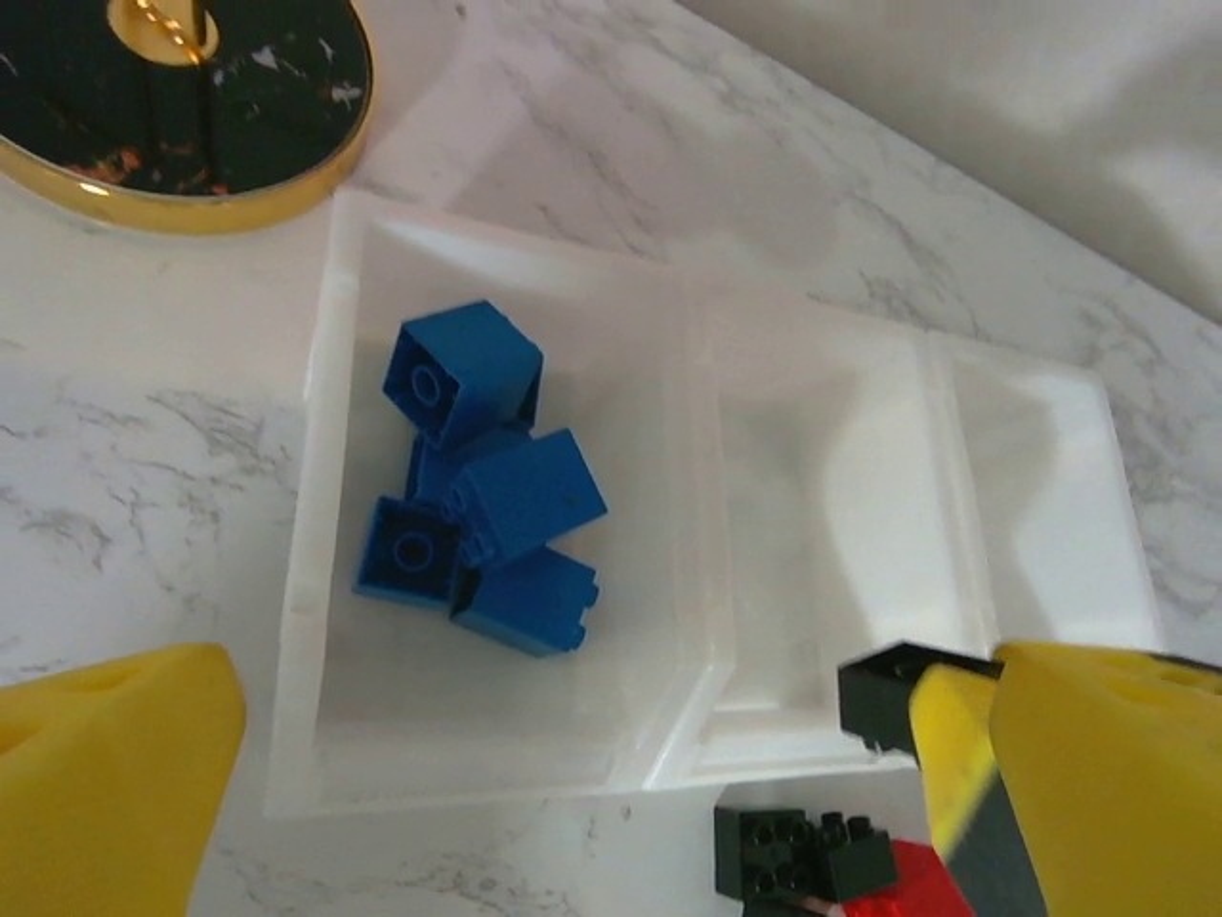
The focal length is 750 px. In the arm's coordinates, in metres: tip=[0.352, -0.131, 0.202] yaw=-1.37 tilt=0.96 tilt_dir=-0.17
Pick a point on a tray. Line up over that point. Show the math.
Tray: pixel (802, 688)
Going straight down, the gripper lands at: (368, 711)
Offset right in the picture ≈ 0.187 m
Offset up in the picture ≈ 0.013 m
Picture right, in the arm's axes = (cos(yaw), sin(yaw)) = (cos(-1.37), sin(-1.37)) = (0.199, -0.980)
Picture up, in the arm's axes = (-sin(yaw), cos(yaw)) = (0.980, 0.199)
Move = offset right * picture right + offset up * picture up = 0.187 * (0.199, -0.980) + 0.013 * (0.980, 0.199) = (0.050, -0.181) m
Goal = tip + move = (0.352, -0.131) + (0.050, -0.181) = (0.402, -0.312) m
Distance to move = sqrt(0.050^2 + (-0.181)^2) = 0.188 m
Lined up already (within 0.02 m)? 0.188 >= 0.02, so no
